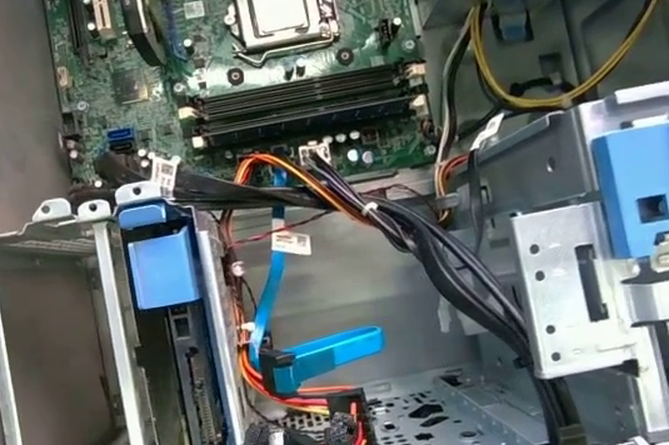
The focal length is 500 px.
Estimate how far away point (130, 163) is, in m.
0.319
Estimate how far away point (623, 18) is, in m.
0.290
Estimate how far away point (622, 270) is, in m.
0.181
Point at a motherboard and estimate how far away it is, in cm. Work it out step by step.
Position in the image: (209, 56)
Edges: (55, 65), (423, 60)
Size in the image = √((423 - 55)² + (65 - 60)²) = 368 px
Physical size ≈ 24.7 cm
Depth = focal length · physical size / size in the image = 500 · 24.7 / 368 = 33.6 cm
